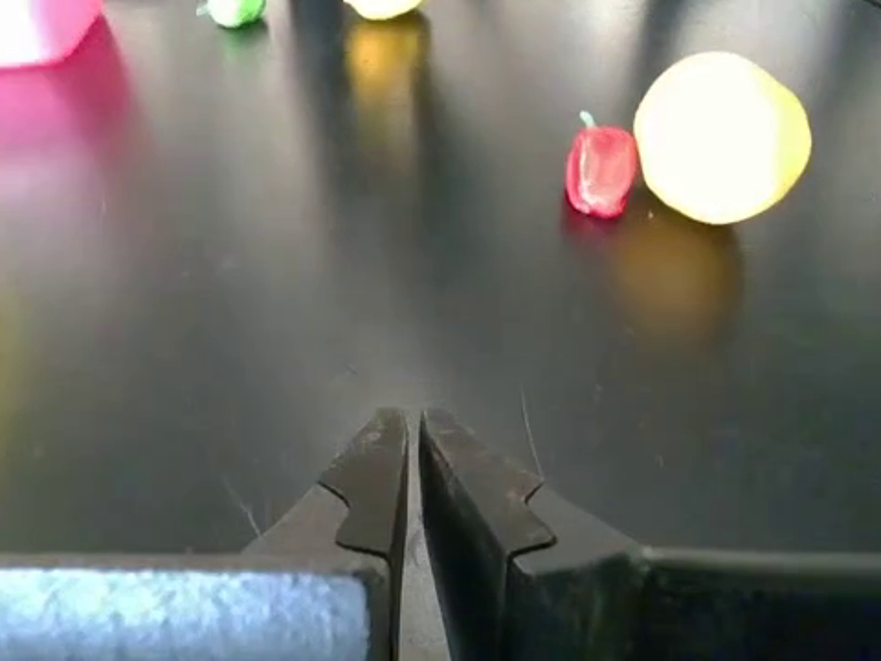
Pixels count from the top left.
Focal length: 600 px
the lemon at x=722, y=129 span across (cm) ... 6.7
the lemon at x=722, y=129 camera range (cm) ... 21.5
